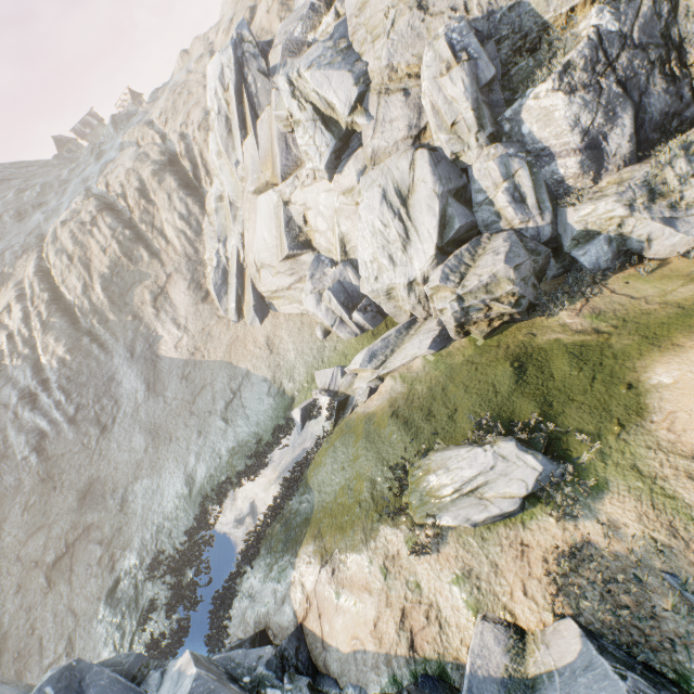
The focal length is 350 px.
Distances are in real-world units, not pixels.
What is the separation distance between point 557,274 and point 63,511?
98.7 ft

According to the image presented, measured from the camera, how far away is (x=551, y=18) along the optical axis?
10945mm

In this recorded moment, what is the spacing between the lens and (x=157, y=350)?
26344 mm

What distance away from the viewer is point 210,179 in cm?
2947

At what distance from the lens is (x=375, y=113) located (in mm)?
14945

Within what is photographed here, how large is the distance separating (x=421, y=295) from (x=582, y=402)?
277 inches

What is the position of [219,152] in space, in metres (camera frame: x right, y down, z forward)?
(-9.02, -13.79, 24.58)

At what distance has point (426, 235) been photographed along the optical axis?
13.3 metres

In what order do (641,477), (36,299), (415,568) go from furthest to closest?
1. (36,299)
2. (415,568)
3. (641,477)

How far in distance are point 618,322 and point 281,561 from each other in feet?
43.2

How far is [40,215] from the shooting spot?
45.3 metres

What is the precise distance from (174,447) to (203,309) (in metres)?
10.0

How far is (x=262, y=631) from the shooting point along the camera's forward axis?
1150 cm

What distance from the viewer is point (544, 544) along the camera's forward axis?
7336mm

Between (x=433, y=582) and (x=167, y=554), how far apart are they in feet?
49.3

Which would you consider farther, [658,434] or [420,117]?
[420,117]

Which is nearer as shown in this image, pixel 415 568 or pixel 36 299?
pixel 415 568

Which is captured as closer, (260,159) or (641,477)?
(641,477)

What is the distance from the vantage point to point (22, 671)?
675 inches

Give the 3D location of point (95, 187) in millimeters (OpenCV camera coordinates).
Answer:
(-29910, -19057, 41344)

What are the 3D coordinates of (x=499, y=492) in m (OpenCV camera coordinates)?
(3.70, 3.55, 8.44)

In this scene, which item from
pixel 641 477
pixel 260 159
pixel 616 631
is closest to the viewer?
pixel 616 631

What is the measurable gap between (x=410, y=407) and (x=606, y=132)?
34.9 ft
